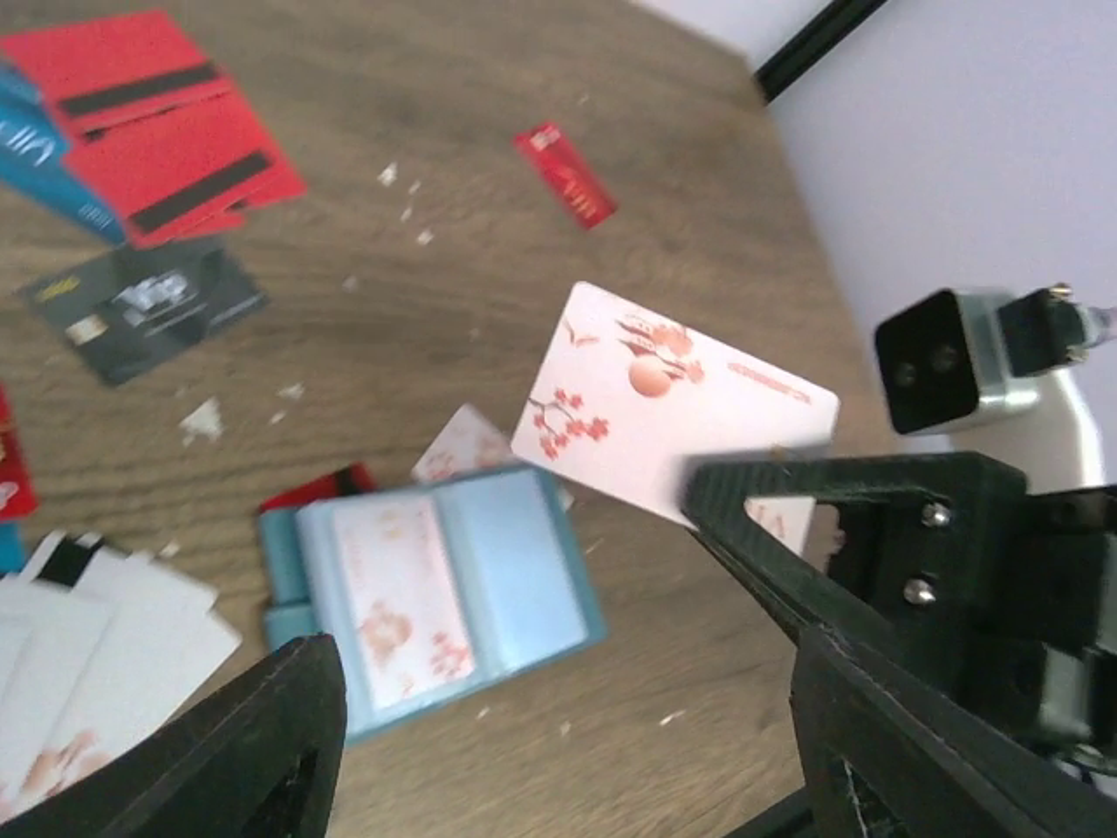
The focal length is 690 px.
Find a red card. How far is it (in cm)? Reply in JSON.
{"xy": [545, 147], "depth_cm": 51.5}
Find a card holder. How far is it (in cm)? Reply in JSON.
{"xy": [520, 589], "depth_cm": 34.8}
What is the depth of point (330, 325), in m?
0.353
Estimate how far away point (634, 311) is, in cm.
19.6
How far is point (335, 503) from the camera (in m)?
0.299
